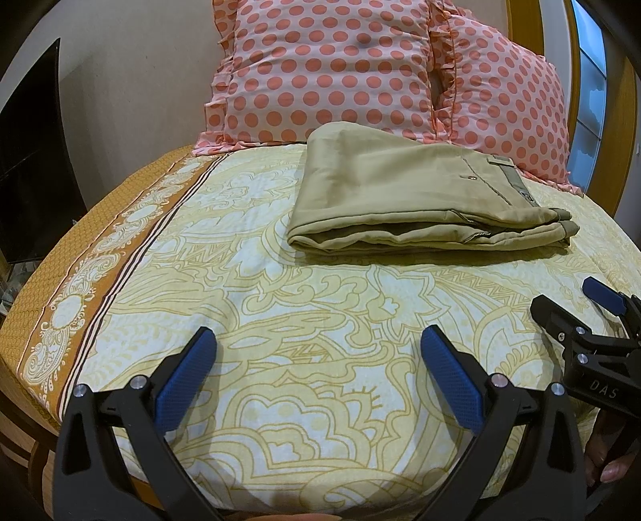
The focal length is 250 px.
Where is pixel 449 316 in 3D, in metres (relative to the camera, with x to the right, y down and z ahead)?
(0.078, 0.032, 0.131)

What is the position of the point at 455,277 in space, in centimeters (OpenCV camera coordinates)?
(9.5, 1.0, 15.4)

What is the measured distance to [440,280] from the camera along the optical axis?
153 mm

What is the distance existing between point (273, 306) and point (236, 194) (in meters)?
0.161

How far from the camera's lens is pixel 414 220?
15.5 cm

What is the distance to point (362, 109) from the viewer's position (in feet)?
1.215

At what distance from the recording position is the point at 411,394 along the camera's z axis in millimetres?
97

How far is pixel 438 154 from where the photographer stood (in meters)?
0.281

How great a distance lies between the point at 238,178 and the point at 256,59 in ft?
0.916

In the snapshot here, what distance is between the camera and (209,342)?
105 millimetres

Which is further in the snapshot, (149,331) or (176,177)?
(176,177)

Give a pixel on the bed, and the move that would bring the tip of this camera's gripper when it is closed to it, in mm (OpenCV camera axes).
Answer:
[280,320], offset (-21, -3, 1)

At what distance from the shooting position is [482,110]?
13.95 inches

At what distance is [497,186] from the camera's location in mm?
235

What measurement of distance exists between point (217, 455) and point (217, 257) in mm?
133

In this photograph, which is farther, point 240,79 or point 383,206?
point 240,79

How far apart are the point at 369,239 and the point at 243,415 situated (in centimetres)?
12.5

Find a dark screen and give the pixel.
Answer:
(27, 160)
